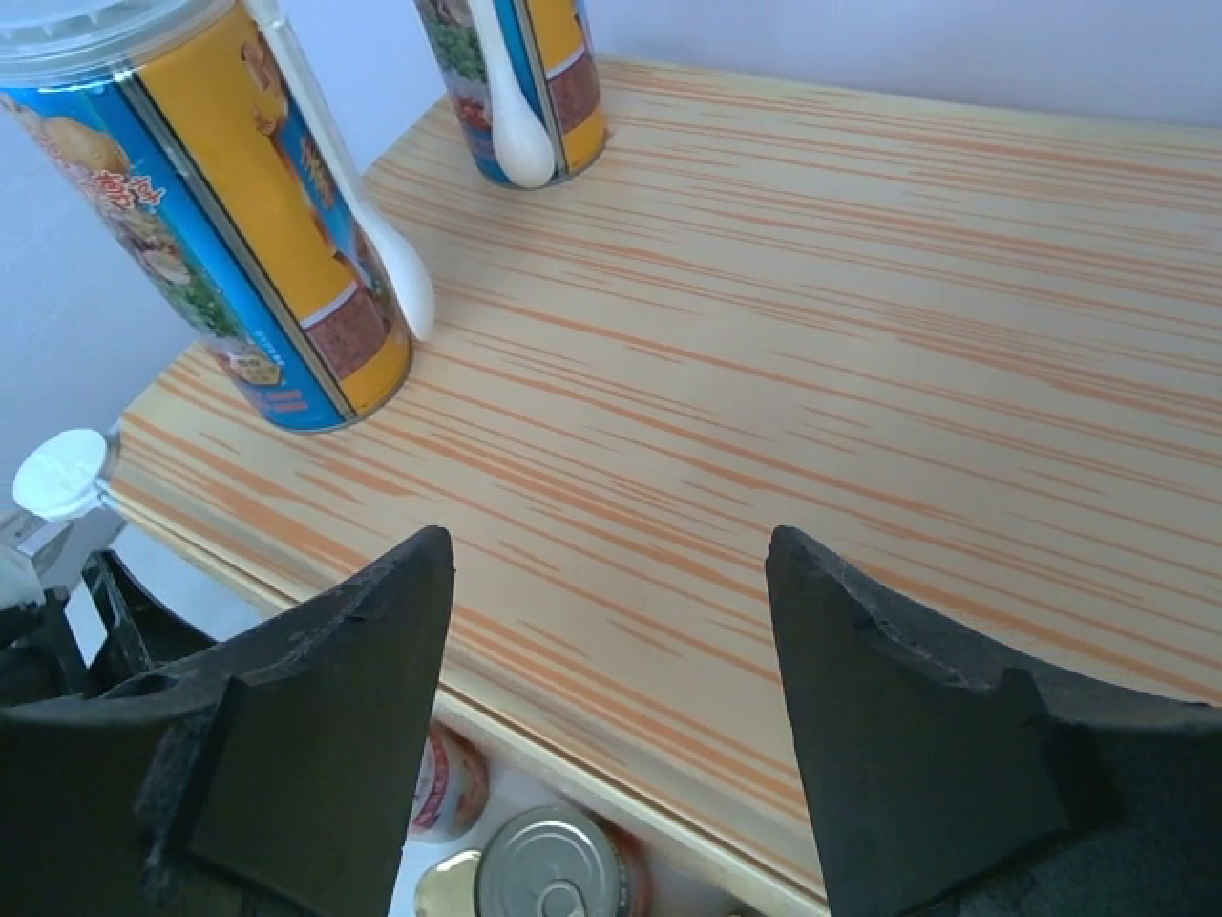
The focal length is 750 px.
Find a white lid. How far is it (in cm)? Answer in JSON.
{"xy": [58, 486], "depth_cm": 27.0}
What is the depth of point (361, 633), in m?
0.095
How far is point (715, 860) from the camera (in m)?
0.176
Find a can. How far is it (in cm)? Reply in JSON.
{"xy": [163, 106], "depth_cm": 17.5}
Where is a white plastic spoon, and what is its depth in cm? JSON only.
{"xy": [520, 134], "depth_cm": 30.0}
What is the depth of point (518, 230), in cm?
32.0
